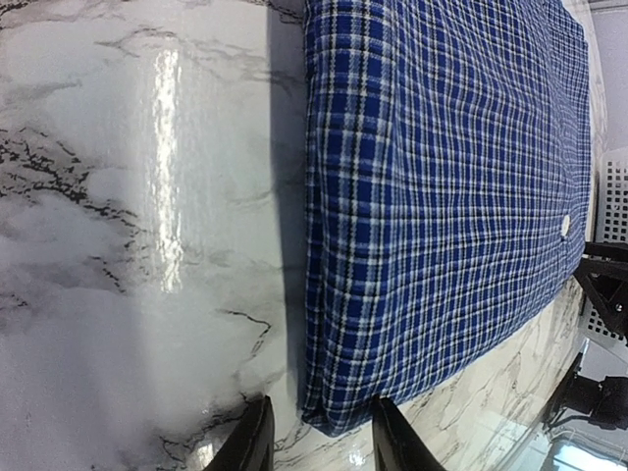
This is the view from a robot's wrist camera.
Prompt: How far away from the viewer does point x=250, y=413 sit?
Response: about 8.1 centimetres

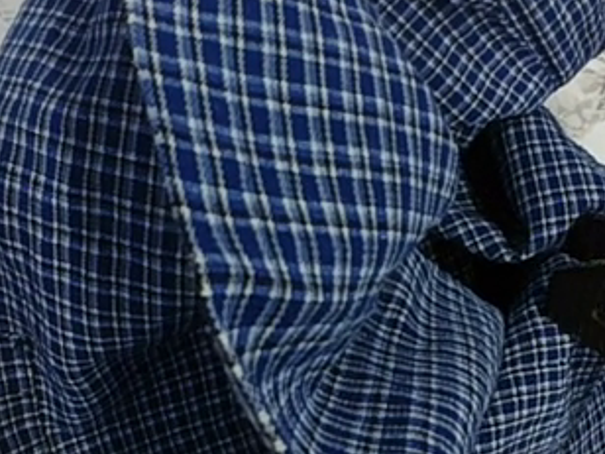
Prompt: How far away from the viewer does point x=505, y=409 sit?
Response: about 18.8 centimetres

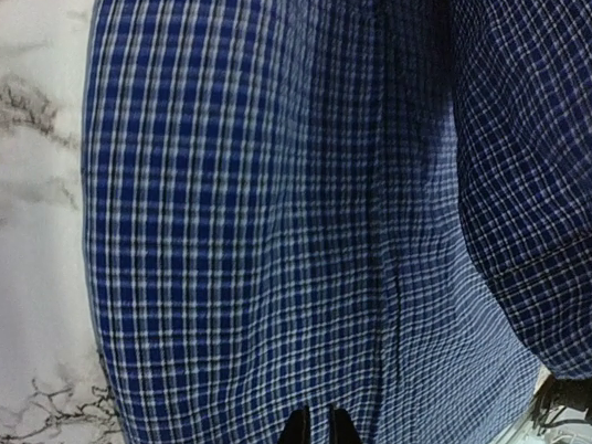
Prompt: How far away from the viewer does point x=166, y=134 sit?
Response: about 9.6 centimetres

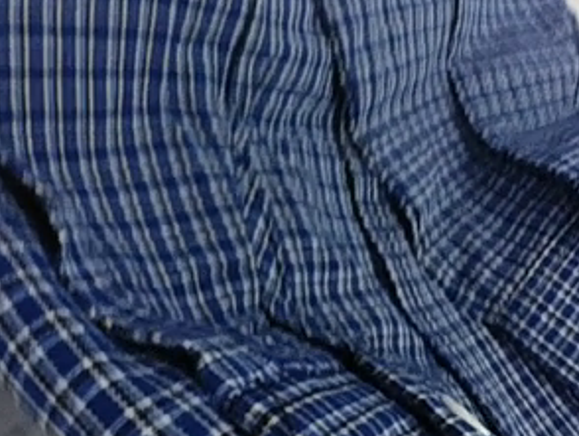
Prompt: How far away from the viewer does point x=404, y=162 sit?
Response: about 20.5 centimetres

